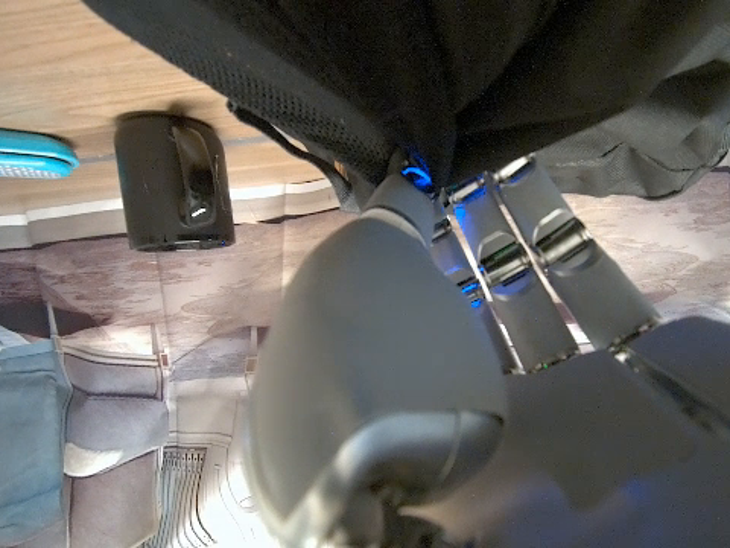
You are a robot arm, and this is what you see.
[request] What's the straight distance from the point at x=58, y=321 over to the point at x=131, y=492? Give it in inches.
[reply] Approx. 12.1 inches.
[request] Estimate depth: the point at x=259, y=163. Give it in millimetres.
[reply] Approx. 505 millimetres.
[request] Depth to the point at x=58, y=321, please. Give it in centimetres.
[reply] Approx. 66.7 centimetres.
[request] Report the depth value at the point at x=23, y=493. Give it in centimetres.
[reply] Approx. 71.3 centimetres.
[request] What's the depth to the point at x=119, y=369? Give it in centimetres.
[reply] Approx. 63.8 centimetres.
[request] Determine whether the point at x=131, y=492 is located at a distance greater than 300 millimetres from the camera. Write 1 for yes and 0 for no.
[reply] 1
